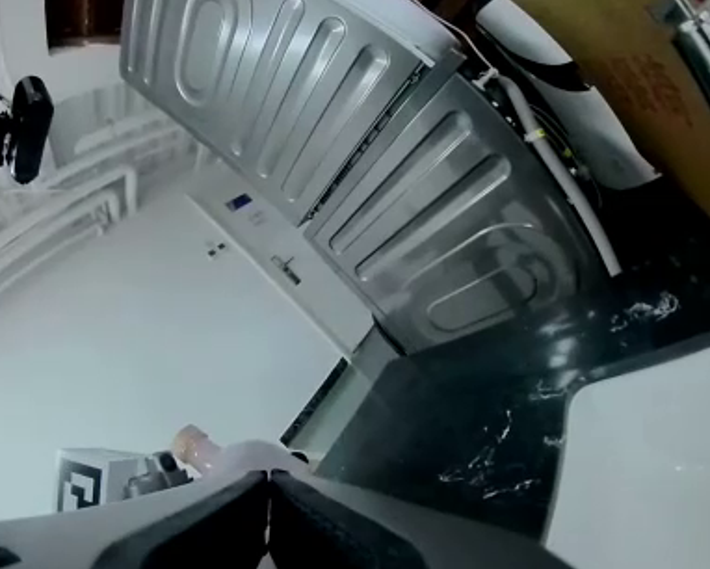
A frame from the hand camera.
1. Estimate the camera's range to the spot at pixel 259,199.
260.2 centimeters
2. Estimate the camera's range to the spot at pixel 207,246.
205.4 centimeters
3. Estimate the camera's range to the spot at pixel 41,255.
114.0 centimeters
